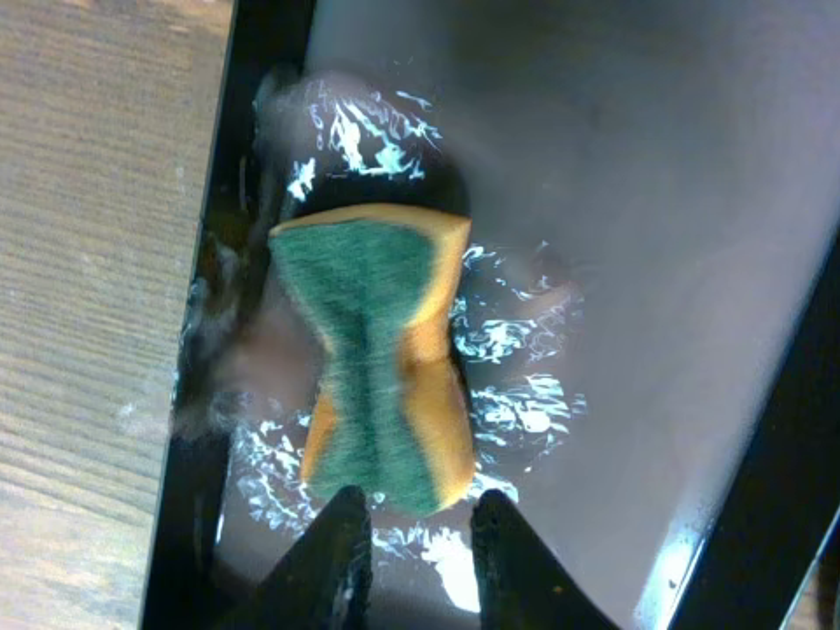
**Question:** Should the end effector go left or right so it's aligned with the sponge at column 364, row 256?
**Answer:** That's left.

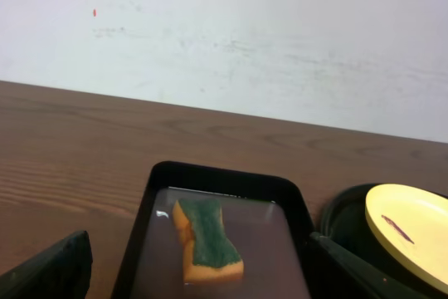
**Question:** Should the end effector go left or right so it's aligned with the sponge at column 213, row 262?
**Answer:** That's right.

